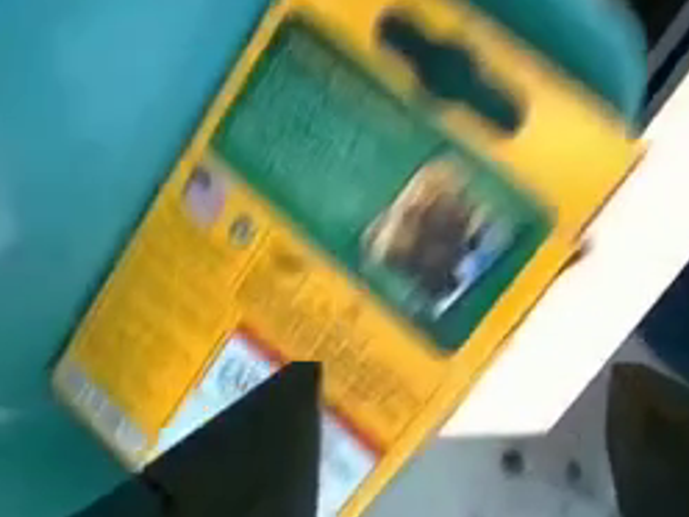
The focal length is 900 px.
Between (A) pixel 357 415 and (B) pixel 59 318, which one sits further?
(B) pixel 59 318

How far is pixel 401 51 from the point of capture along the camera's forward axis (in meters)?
0.159

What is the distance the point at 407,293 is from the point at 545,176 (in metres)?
0.033

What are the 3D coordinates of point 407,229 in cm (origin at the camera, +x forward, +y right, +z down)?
(16.2, 1.1, -0.5)

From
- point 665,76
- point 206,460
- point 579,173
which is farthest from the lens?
point 665,76

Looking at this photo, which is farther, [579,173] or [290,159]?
[290,159]

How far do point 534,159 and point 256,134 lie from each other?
5.4cm

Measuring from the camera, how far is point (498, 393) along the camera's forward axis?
0.321 meters

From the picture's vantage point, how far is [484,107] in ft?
0.504

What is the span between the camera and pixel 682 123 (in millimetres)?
268

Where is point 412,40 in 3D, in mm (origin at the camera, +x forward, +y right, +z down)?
(157, 12, -38)

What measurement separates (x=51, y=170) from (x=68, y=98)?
0.016 meters

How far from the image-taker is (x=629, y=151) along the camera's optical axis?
0.145 metres

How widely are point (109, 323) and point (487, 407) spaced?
0.167 meters

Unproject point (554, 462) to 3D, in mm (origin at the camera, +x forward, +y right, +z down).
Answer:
(2462, 577, 558)

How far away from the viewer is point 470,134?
6.11 inches

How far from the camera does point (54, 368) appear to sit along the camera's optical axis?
0.668 ft

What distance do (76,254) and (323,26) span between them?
0.070 metres

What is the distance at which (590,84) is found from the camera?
14.8cm

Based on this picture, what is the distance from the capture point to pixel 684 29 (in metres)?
0.207

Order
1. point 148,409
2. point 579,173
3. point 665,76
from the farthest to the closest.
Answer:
point 665,76 > point 148,409 > point 579,173

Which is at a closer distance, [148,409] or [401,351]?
[401,351]

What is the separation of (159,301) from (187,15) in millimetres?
58
